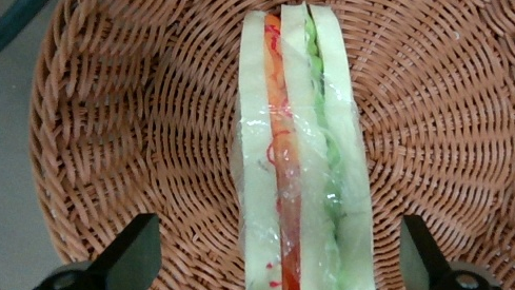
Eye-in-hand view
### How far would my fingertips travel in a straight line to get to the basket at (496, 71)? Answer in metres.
0.143

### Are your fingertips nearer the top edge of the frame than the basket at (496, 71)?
no

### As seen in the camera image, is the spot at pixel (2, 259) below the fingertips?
yes

